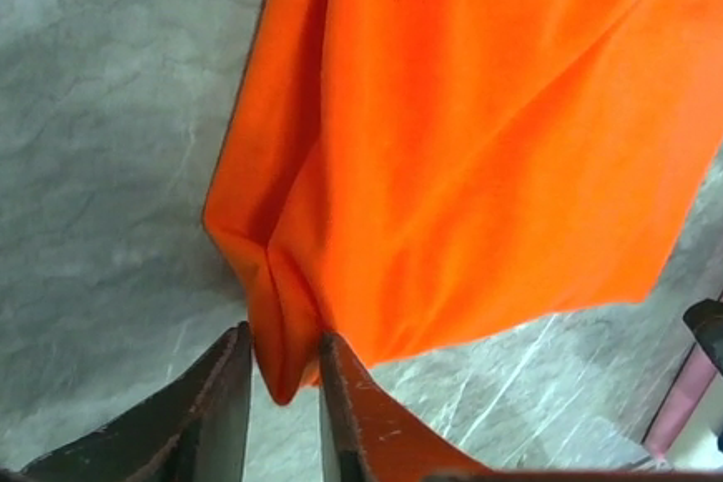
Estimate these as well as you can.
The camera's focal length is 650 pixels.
Input: How far ahead of your fingertips is the orange cloth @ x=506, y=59, counting only the way the gripper faces?
Output: About 0.056 m.
Input: Compared with the jaws, is the orange cloth on the left or the right?
Output: Right.
